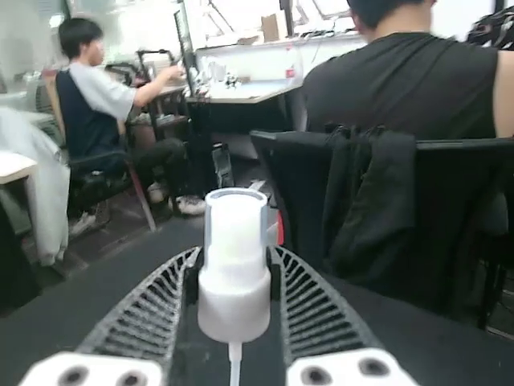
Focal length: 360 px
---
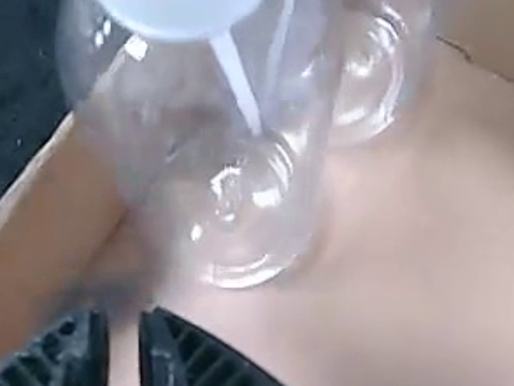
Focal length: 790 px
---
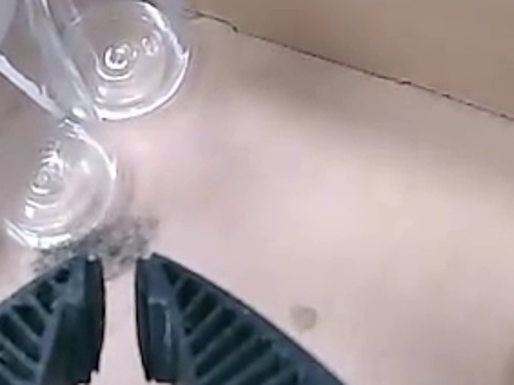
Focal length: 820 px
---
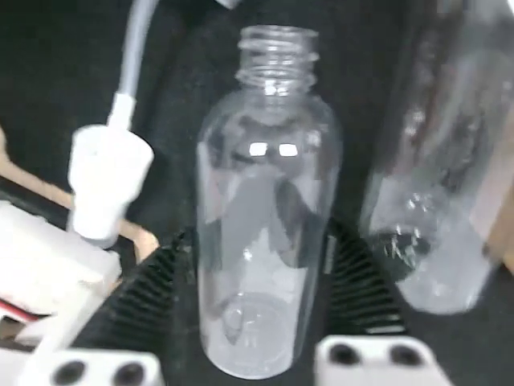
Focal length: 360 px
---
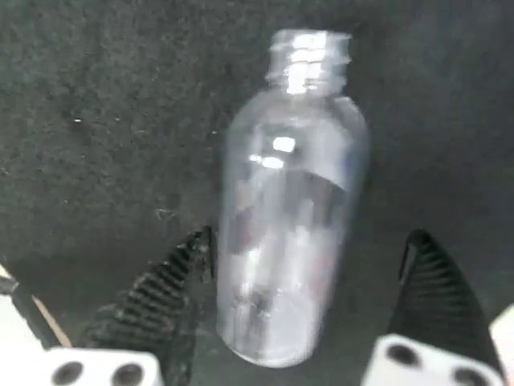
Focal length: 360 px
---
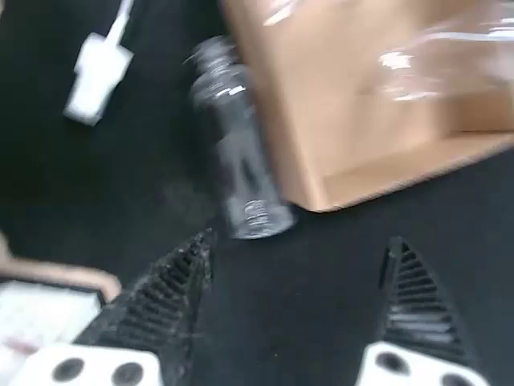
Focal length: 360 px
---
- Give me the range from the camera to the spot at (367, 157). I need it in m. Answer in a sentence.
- That's 0.25 m.
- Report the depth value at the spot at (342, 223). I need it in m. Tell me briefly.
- 0.26 m or so.
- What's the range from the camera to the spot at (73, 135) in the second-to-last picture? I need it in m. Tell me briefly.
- Around 0.14 m.
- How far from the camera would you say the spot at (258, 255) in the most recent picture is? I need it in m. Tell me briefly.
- Depth: 0.25 m.
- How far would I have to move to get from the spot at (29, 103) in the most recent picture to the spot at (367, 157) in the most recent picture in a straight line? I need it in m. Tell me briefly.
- Roughly 0.21 m in a straight line.
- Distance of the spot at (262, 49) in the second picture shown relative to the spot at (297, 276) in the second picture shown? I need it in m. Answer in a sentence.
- It comes to 0.09 m.
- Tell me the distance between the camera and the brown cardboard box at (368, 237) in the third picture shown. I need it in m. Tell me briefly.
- Depth: 0.21 m.
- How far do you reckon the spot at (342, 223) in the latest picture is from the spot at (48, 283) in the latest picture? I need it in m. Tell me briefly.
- Somewhere around 0.19 m.
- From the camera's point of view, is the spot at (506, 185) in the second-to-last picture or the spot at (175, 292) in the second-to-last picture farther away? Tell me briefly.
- The spot at (506, 185) in the second-to-last picture, by depth.
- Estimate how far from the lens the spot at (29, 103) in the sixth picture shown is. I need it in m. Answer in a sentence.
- I'd say 0.20 m.
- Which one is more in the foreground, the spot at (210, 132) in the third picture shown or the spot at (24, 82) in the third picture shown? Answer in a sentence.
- It's the spot at (24, 82) in the third picture shown.
